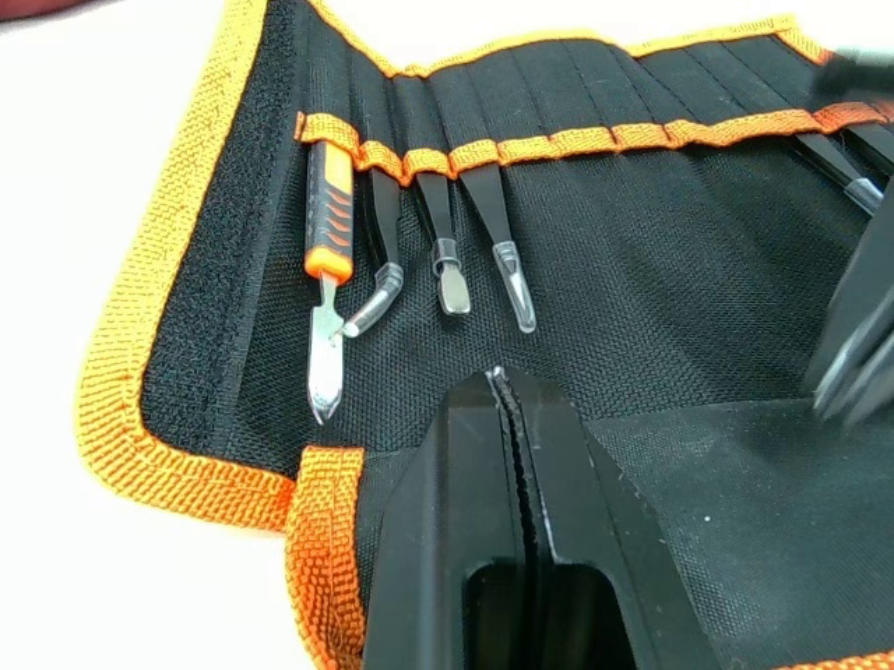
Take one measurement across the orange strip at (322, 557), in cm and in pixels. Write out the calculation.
Actual span ≈ 1.0 cm
Endpoints: (286, 559), (355, 557)
Span in pixels = √((355 − 286)² + (559 − 557)²) = 69 px
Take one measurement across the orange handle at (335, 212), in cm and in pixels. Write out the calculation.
Actual span ≈ 1.1 cm
Endpoints: (308, 212), (352, 212)
Span in pixels = 352 − 308 = 44 px
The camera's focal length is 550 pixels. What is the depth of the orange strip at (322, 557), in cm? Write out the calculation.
Depth = focal length × actual span / span in pixels = 550 × 1.0 / 69 = 8.0 cm
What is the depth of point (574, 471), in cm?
6.7
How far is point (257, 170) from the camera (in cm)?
13.0
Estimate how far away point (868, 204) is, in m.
0.131
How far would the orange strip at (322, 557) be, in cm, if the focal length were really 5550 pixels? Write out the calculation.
Depth = focal length × actual span / span in pixels = 5550 × 1.0 / 69 = 80.4 cm
